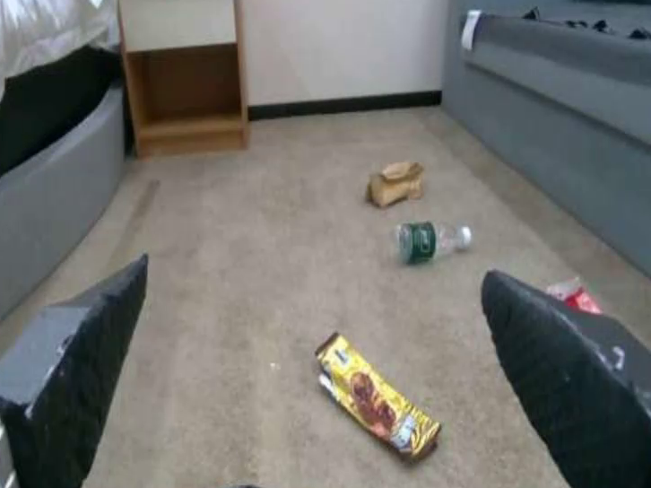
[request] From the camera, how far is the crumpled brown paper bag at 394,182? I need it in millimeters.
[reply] Roughly 1156 mm from the viewpoint.
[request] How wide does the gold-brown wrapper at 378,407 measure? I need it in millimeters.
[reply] 71 mm
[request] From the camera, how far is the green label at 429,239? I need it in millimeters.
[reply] About 896 mm from the camera.
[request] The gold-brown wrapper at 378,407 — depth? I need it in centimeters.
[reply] Depth: 62.3 cm.
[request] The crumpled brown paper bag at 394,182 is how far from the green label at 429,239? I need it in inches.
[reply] Approximately 11.5 in.
